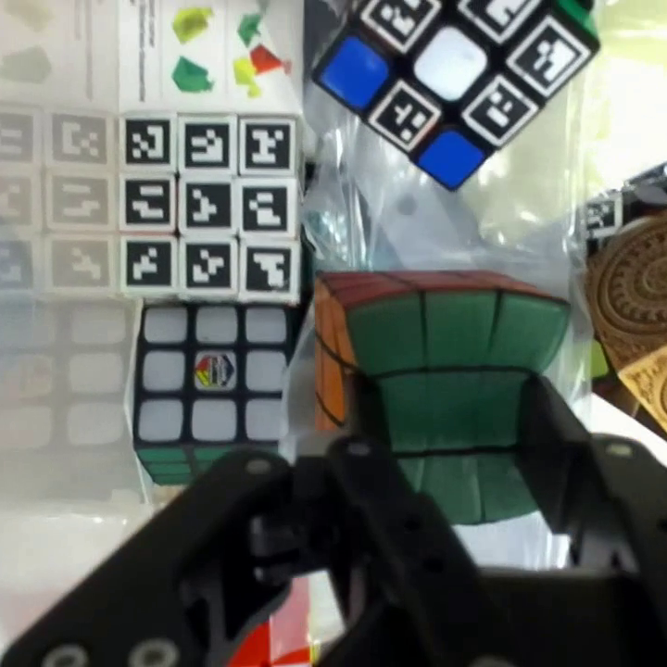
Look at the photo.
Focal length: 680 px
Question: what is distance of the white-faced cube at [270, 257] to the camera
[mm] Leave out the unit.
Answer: 214

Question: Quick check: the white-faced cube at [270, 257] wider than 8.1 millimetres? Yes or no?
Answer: yes

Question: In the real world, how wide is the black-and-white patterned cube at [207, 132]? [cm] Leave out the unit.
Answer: 1.7

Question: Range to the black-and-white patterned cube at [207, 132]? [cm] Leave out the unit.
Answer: 20.9

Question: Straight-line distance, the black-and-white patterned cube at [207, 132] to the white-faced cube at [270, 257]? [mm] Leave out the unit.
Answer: 42

